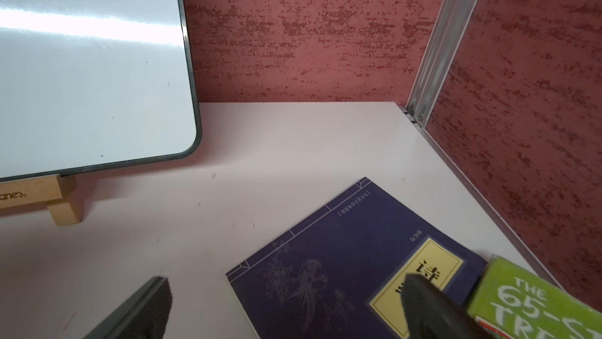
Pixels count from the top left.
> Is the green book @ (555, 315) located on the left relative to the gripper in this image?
No
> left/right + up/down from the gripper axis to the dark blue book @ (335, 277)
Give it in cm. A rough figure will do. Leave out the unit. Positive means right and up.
4, -10
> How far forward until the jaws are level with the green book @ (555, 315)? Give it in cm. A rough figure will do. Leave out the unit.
5
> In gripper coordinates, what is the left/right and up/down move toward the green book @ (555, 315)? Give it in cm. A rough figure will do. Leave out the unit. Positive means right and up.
19, -9
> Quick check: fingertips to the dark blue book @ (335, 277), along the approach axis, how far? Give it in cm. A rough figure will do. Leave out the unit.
8
